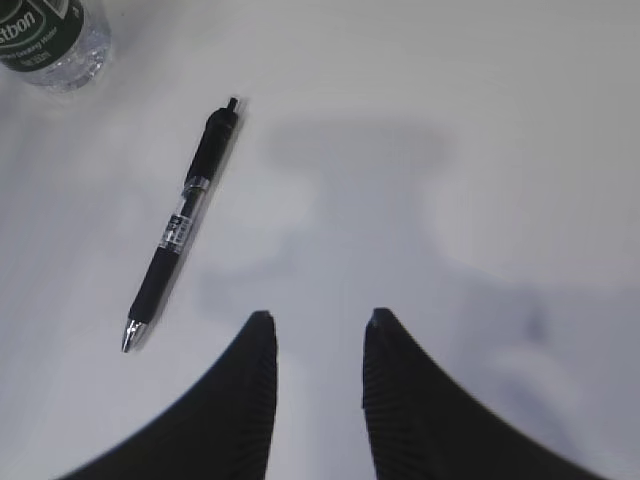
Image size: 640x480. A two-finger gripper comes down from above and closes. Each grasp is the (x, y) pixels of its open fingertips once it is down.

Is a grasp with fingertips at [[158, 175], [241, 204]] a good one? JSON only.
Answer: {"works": true}

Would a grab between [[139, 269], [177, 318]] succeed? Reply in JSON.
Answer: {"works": true}

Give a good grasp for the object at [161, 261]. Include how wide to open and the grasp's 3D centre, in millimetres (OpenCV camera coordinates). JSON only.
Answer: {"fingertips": [[162, 212], [214, 226]], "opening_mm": 33, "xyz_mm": [-73, -1, 268]}

